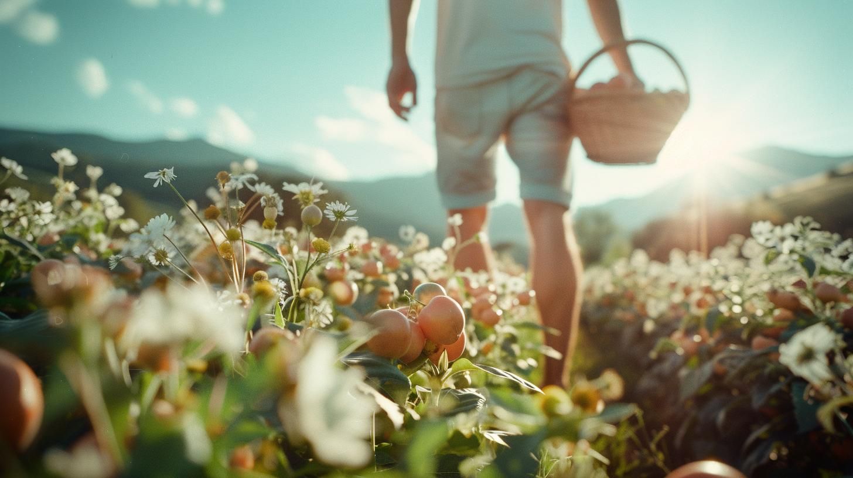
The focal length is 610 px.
### The basket handle at <626, 44> is less than 2.8ft from camera, true?
nope

### What's the distance to the wicker basket at <625, 117> from the camera position? I need it in feet.
approximately 4.8ft

### How far away from the viewer does the spot at <733, 334> sit? I need it in feet.
approximately 4.9ft

### How far is the white shorts at <512, 122> from me, looking through this camera? I need it in feet.
approximately 5.1ft

### If I drew a straight line from the basket handle at <626, 44> to the wicker basket at <625, 117>, how long would it be? I need it in feet.
approximately 0.5ft

### Less than 7ft from the camera: is that where the spot at <552, 195> is?
yep

### How much distance separates the camera from the spot at <478, 92>? I need it in feet.
approximately 5.1ft

